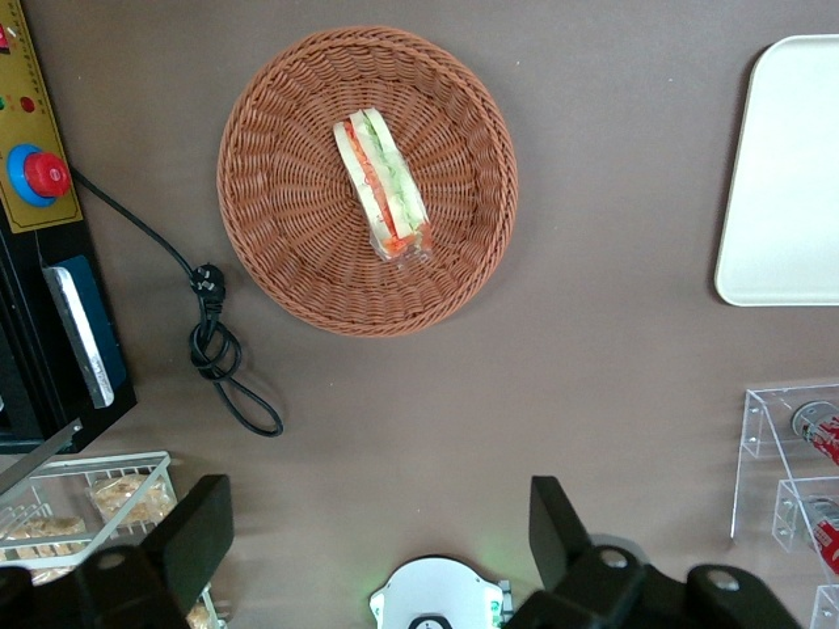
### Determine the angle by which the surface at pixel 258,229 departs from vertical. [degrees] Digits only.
33

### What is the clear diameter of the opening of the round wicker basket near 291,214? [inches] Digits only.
10.8

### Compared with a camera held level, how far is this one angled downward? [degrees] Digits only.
71

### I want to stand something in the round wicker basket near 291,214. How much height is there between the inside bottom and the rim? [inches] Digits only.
1.8

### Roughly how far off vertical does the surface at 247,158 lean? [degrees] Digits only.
28

